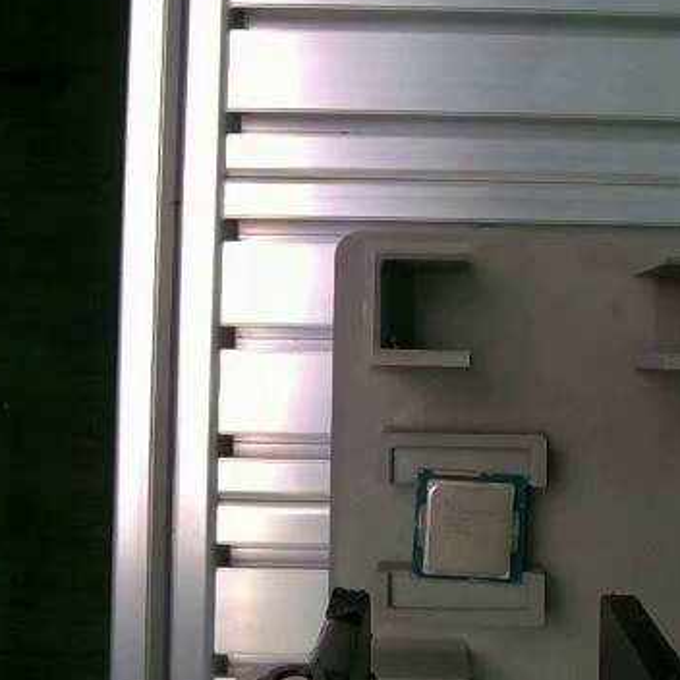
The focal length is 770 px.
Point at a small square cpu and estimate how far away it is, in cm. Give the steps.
Pixel: (470, 536)
Endpoints: (417, 523), (525, 529)
Span in the image = √((525 − 417)² + (529 − 523)²) = 108 px
Actual span ≈ 3.7 cm
Distance from the camera = focal length × actual span ÷ span in the image = 770 × 3.7 ÷ 108 = 26.4 cm
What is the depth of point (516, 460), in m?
0.264
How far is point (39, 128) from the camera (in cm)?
113.7
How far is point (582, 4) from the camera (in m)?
0.286
